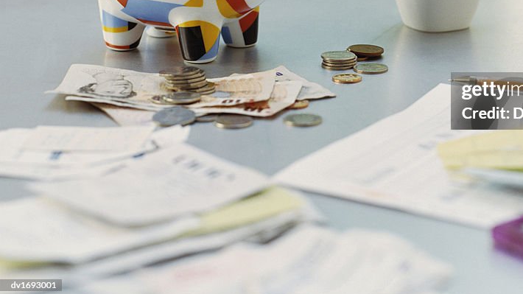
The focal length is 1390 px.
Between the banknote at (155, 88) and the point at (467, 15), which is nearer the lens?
banknote at (155, 88)
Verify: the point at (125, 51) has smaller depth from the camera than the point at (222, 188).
No.
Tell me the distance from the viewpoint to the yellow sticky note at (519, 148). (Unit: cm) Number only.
79.5
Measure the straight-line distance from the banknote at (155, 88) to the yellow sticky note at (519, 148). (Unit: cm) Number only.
24.9
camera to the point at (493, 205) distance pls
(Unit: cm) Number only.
75.3
